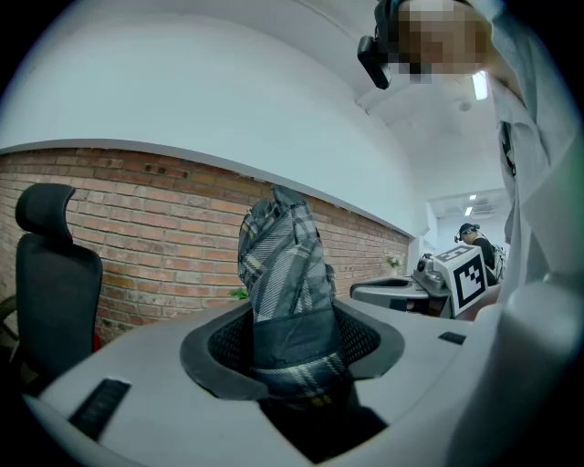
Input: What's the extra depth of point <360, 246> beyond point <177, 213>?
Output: 28.9 inches
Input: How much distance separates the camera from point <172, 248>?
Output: 20.7 inches
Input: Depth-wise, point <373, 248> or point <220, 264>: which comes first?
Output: point <220, 264>
